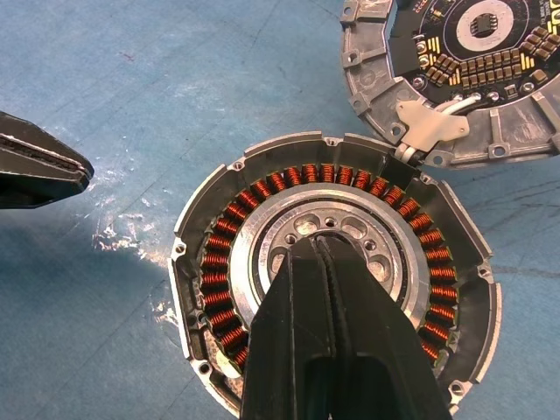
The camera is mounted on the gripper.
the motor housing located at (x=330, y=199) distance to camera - 11.9 cm
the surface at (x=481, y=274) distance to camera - 10.4 cm
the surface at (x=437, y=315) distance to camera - 10.1 cm
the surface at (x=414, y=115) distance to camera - 11.8 cm
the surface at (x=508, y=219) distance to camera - 14.6 cm
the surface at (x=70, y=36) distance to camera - 20.4 cm
